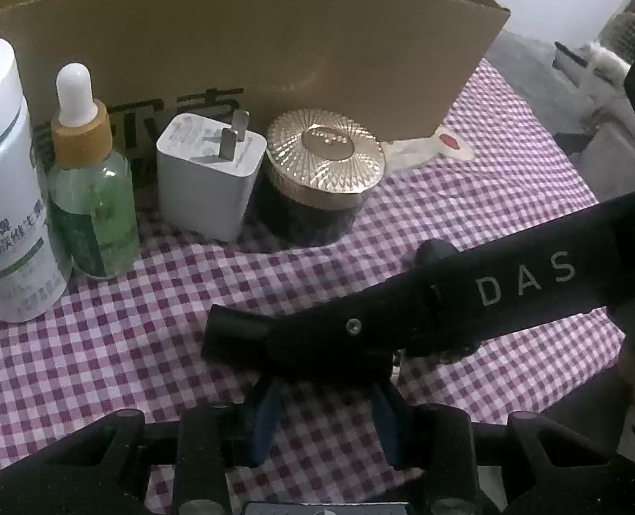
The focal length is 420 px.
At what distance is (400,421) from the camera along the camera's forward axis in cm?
10.3

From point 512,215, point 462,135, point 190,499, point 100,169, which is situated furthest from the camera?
point 462,135

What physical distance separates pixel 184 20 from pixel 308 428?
0.164m

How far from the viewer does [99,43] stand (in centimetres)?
12.4

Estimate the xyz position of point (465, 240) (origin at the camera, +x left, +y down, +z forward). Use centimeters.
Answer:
(-8.8, -1.1, 24.2)

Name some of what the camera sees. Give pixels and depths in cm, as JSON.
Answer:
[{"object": "white plug charger", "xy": [209, 180], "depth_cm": 16.5}, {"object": "green dropper bottle", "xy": [90, 197], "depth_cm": 13.2}, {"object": "cardboard box", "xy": [224, 33], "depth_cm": 14.8}, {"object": "purple checked cloth", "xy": [41, 367], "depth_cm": 14.2}, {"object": "gold-lidded jar", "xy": [322, 173], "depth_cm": 17.7}]

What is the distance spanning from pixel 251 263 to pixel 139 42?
0.108 metres

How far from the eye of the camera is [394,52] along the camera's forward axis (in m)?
0.198

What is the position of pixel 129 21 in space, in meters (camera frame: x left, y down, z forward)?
(0.066, -0.084, 0.123)

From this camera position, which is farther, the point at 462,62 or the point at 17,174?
the point at 462,62

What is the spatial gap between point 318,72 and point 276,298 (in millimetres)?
108

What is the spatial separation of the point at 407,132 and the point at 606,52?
0.532 meters

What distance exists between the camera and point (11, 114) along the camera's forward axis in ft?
0.304

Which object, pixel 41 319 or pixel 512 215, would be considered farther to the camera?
pixel 512 215

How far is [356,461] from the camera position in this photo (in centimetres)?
15.6

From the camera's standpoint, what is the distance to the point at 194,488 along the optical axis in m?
0.064

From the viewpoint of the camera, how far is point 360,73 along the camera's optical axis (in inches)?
7.93

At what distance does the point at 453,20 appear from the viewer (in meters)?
0.190
